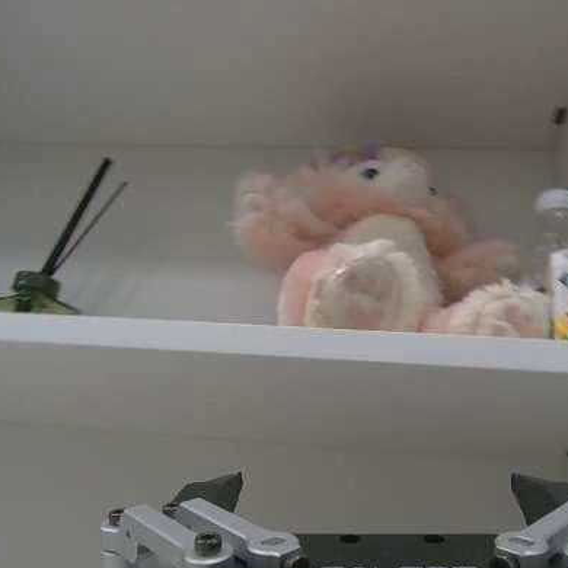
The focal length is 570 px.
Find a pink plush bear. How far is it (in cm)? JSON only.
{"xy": [372, 248], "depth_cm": 31.3}
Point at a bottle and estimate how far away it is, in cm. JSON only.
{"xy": [555, 204], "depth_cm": 43.8}
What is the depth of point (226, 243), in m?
0.594
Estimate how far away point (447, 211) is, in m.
0.482
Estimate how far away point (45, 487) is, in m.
0.521
